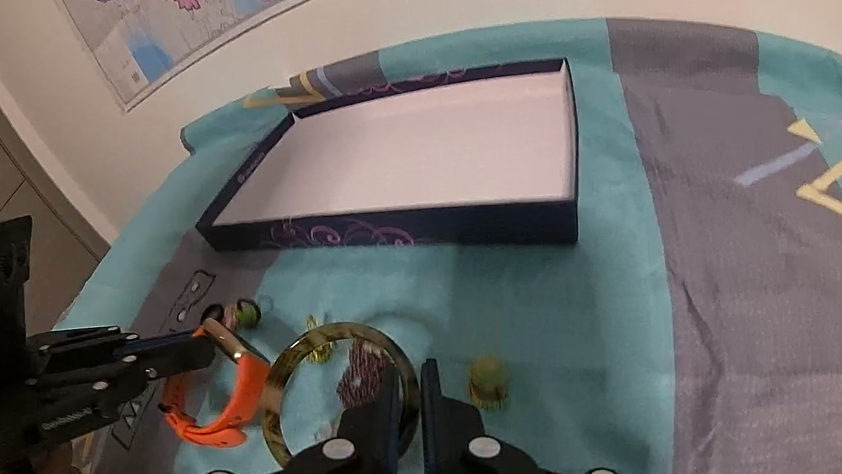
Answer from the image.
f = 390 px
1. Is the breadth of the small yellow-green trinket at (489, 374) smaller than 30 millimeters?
yes
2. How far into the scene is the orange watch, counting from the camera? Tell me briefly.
I'd say 151 millimeters.
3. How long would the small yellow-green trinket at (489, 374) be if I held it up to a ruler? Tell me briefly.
Roughly 23 millimeters at its longest.
